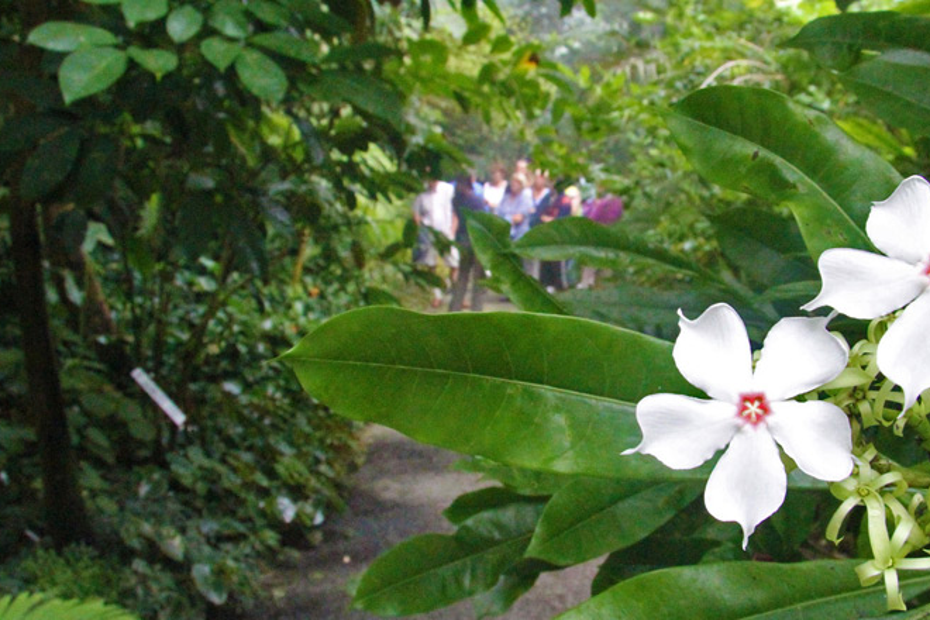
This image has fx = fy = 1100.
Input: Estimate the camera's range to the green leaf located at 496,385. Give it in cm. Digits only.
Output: 35.0
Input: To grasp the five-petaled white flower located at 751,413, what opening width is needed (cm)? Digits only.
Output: 5.8
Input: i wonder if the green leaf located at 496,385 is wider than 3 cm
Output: Yes
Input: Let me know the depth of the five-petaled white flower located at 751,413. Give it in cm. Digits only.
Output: 30.1
